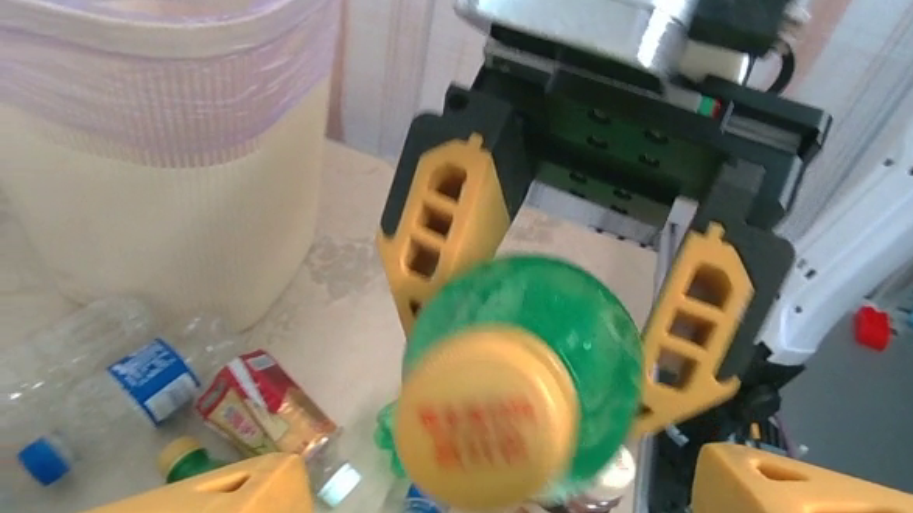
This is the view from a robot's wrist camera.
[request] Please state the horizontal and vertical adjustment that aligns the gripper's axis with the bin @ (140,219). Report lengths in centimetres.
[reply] left by 24.7 centimetres, down by 9.1 centimetres
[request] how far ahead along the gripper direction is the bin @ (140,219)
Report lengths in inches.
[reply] 12.4 inches
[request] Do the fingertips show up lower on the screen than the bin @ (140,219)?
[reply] yes
